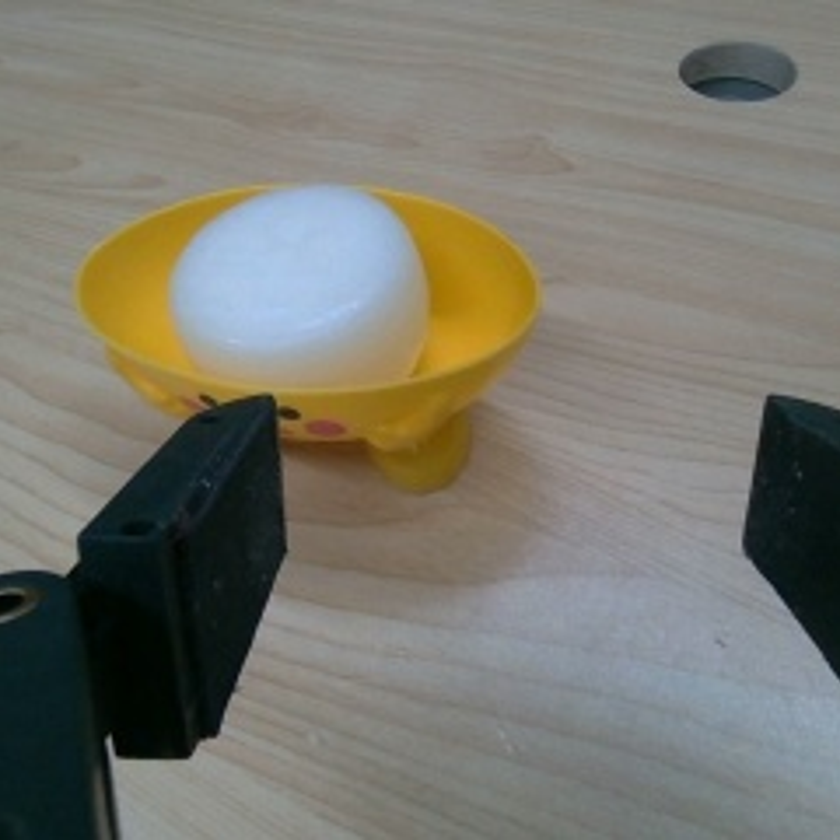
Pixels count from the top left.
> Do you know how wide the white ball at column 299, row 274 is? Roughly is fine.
about 6 centimetres
